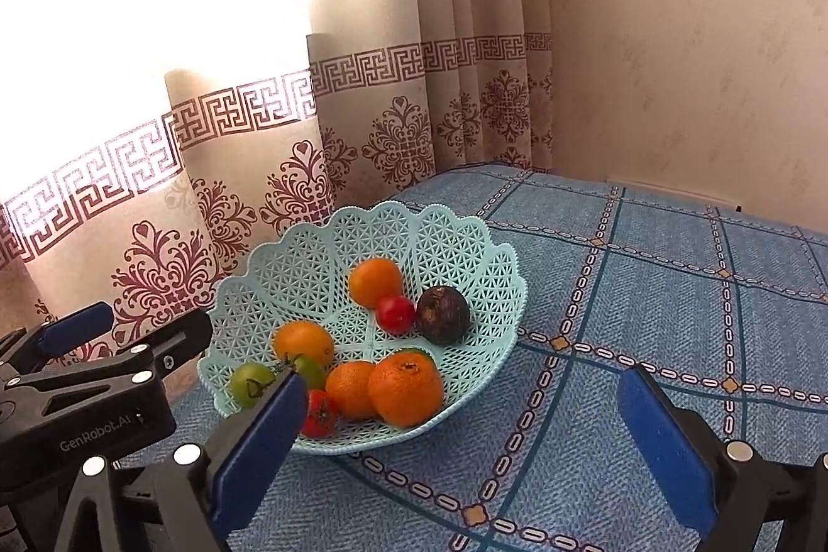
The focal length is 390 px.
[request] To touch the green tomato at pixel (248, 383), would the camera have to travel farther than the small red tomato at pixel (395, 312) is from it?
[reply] no
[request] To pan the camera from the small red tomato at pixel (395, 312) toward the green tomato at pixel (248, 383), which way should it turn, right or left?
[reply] left
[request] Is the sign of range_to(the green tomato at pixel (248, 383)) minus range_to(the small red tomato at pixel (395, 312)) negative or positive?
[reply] negative
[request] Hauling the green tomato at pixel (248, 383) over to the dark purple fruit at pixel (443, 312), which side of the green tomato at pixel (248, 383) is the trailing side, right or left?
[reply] left
